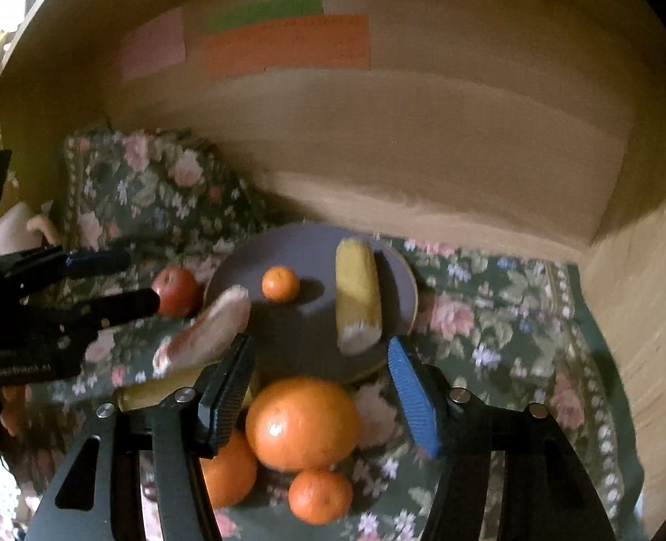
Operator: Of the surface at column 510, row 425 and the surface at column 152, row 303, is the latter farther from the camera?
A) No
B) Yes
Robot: B)
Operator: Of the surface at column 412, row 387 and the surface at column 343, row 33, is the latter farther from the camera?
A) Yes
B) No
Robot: A)
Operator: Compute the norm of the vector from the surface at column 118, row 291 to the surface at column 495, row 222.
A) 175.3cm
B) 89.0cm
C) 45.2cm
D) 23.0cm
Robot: C)
